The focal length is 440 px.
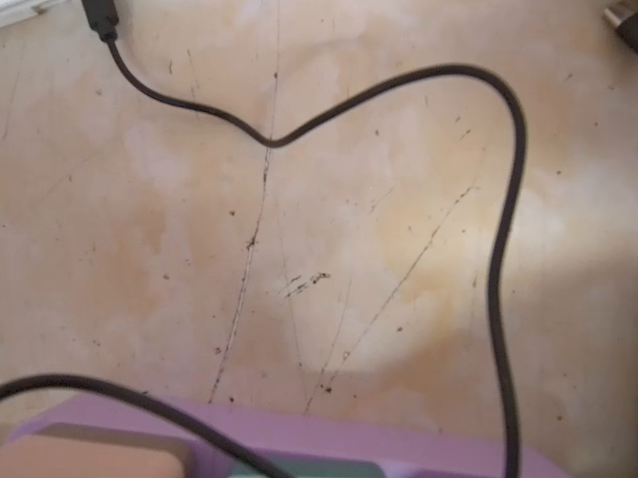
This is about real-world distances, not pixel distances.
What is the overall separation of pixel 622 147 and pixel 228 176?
0.431ft

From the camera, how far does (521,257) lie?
0.487 ft

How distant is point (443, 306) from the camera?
5.75 inches

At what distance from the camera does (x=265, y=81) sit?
15.2 centimetres

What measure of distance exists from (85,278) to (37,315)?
2.0 cm

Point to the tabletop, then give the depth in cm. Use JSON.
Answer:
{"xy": [74, 237], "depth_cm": 14.5}

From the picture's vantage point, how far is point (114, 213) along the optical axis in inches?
5.75

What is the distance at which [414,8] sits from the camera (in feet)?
0.511

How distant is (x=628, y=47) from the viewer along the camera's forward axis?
15.6 centimetres

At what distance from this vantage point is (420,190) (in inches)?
5.90

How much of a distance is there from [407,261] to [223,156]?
70 mm

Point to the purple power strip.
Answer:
(345, 445)

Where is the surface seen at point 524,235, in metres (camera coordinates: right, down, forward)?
(0.068, -0.001, 0.149)

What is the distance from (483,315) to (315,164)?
0.239ft

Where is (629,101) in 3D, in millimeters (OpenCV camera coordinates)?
(103, -42, 155)

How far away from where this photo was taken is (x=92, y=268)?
144 mm
